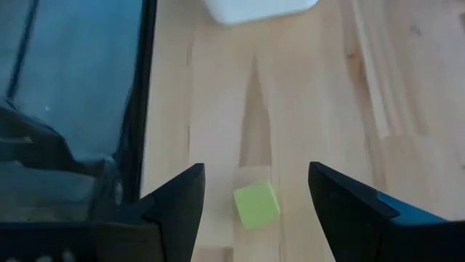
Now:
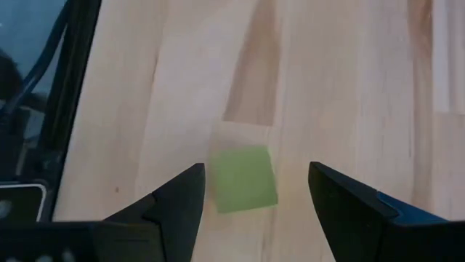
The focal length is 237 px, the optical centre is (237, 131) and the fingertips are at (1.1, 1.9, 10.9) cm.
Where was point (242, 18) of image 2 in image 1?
[240, 98]
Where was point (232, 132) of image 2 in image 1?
[247, 174]
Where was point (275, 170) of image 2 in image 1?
[278, 197]
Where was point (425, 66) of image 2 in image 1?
[367, 105]
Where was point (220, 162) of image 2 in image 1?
[241, 195]
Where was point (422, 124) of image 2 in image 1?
[374, 147]
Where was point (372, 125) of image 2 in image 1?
[339, 155]
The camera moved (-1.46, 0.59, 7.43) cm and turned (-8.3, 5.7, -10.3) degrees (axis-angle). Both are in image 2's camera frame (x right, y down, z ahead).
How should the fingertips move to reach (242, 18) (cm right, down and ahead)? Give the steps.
Match in image 1: (240, 98)
Lens distortion: small
Without the rotation = (240, 98) rotated by (8.3, -5.7, 10.3) degrees = (225, 61)
Parallax in y = 61 - 18 = 43 px
Pixels from centre = 61 - 131 = -70 px
Depth = (focal length · move down - pixels from centre · move ahead) / parallax = (237 · 0.59 - (-70) · 7.43) / 43 = (139.83 - (-520.1)) / 43 = 659.93 / 43 = 15.3 cm
Right of the camera = (x - centre x) · depth / focal length = (242 - 237) · 15.3 / 237 = 0.3 cm
Down from the camera = (y - centre y) · depth / focal length = (18 - 131) · 15.3 / 237 = -7.3 cm
From the fingertips = (right, down, depth) - fingertips = (0.3, -7.3, 15.3) - (1.1, 1.9, 10.9) = (-0.8, -9.2, 4.4) cm
Between the fingers? no
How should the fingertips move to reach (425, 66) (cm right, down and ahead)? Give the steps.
Match in image 1: (367, 105)
Lens distortion: small
Without the rotation = (367, 105) rotated by (8.3, -5.7, 10.3) degrees = (345, 93)
Parallax in x = 345 - 425 = -80 px
Pixels from centre = 345 - 237 = 108 px
Depth = (focal length · move right - pixels from centre · move ahead) / parallax = (237 · (-1.46) - 108 · 7.43) / (-80) = (-346.02 - 802.44) / (-80) = -1148.46 / (-80) = 14.4 cm
Right of the camera ≈ 11.6 cm
Down from the camera ≈ -4.0 cm
From the fingertips = (right, down, depth) - fingertips = (11.6, -4.0, 14.4) - (1.1, 1.9, 10.9) = (10.5, -5.9, 3.5) cm
Between the fingers? no
